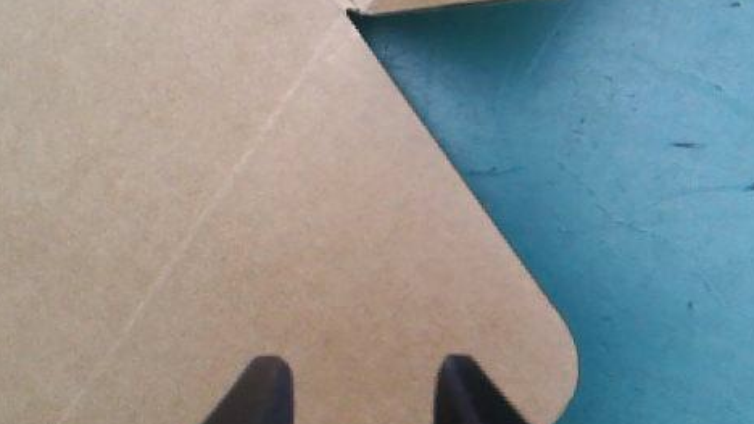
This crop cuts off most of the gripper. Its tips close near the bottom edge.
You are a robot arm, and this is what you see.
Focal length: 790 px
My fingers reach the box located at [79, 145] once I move 7.3 cm left, 1.3 cm up and 10.0 cm forward.
